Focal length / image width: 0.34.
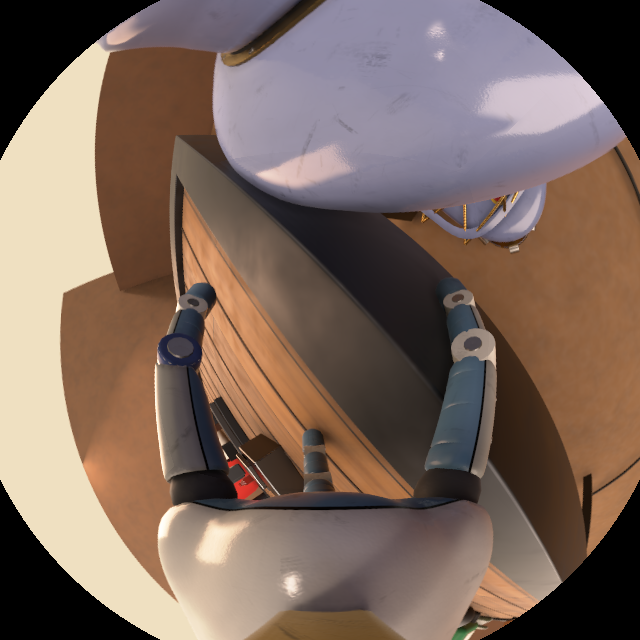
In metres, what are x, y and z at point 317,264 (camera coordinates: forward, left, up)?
(0.085, 0.001, 0.022)

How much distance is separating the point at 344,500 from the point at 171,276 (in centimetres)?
375.7

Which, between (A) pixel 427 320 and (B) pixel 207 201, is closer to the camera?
(A) pixel 427 320

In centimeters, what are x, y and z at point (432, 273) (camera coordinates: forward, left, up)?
(13.2, -7.7, 3.2)

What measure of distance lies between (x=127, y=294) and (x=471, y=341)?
372.1 cm

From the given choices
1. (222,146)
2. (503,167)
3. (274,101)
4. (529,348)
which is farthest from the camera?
(529,348)

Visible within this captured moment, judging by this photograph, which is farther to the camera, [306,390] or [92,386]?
[92,386]

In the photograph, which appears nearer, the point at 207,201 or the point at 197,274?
the point at 207,201

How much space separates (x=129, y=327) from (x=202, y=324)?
318.6cm

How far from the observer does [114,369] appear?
170.0 cm

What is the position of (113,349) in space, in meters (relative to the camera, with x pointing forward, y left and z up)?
(1.814, 2.609, -0.373)

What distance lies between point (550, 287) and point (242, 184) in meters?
0.915

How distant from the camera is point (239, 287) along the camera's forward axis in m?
0.182

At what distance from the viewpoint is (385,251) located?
0.119 m

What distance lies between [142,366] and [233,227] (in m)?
2.797

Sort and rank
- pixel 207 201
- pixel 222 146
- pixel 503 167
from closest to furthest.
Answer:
1. pixel 503 167
2. pixel 222 146
3. pixel 207 201

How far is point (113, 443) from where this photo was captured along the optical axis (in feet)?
4.082

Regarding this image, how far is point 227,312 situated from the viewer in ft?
0.748

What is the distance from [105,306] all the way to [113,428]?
177.6cm

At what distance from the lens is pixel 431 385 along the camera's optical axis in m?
0.066

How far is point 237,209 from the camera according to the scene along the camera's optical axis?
0.116 metres

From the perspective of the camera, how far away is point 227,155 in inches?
4.54

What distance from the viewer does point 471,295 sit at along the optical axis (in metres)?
0.085
